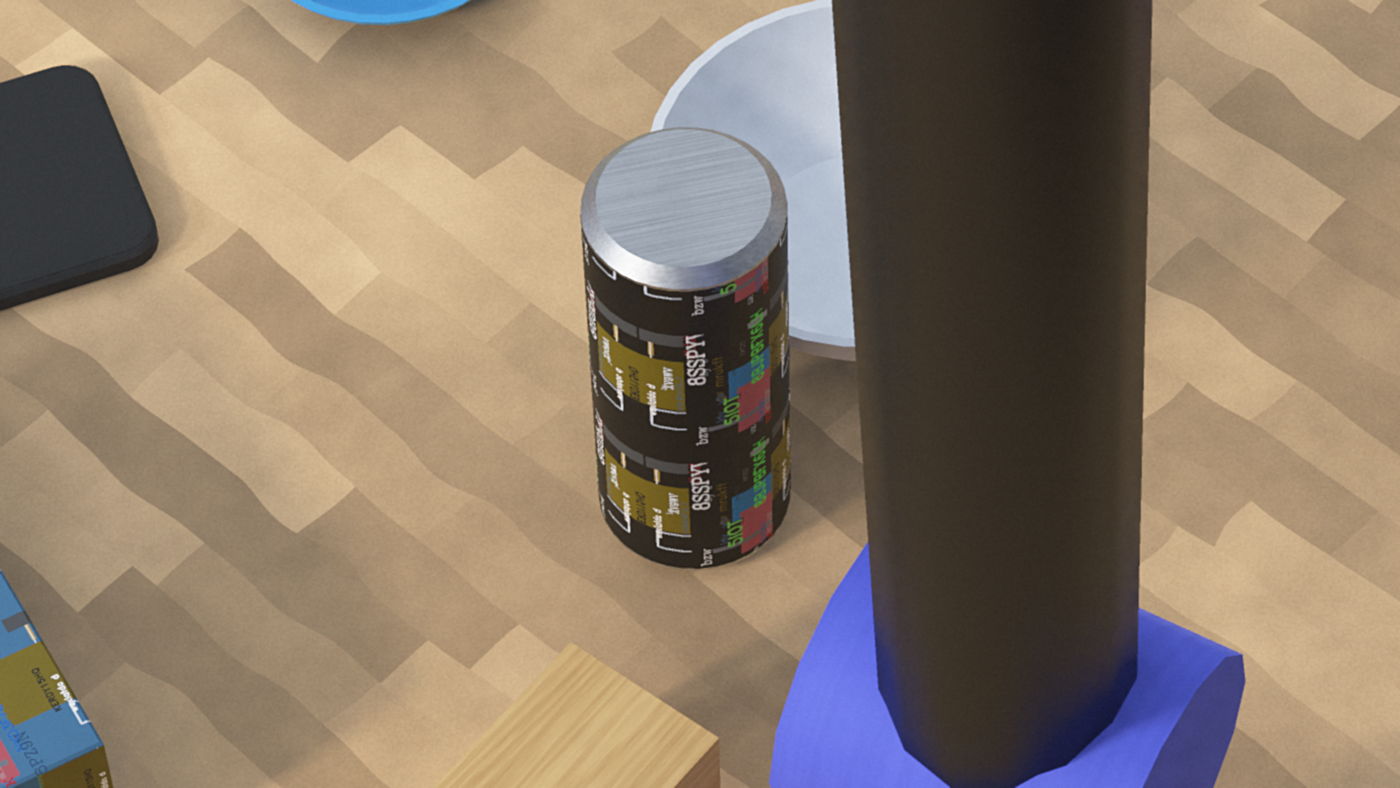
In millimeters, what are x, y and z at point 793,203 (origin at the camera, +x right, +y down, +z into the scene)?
(27, -55, 1441)

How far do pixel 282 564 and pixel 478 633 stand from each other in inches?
2.34

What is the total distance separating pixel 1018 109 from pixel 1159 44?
0.592 metres

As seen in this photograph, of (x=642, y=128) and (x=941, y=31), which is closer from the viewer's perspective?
(x=941, y=31)

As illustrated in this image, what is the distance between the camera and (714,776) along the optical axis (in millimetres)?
1291

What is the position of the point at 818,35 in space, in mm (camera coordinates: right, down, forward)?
(34, -103, 1442)

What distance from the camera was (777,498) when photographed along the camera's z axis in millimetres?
1361

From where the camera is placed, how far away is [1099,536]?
1035mm

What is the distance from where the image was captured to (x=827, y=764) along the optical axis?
1132 millimetres

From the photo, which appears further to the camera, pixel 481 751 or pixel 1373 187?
pixel 1373 187

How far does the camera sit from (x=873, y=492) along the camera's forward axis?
3.420 ft

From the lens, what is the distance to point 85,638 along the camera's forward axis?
1362mm

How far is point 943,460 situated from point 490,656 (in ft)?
1.231

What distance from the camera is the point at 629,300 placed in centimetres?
127.5

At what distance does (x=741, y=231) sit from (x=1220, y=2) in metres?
0.272

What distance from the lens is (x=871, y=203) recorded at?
0.939 metres

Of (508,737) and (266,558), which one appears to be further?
(266,558)
